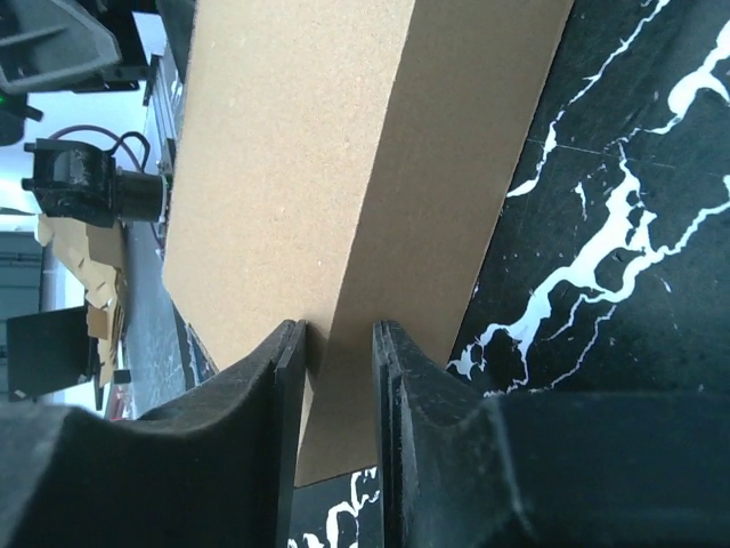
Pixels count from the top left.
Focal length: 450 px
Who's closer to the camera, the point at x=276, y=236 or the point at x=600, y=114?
point at x=600, y=114

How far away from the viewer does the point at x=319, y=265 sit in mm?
140

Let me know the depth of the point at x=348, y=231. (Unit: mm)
131

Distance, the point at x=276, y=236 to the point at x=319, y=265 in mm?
29

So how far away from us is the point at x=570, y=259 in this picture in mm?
138

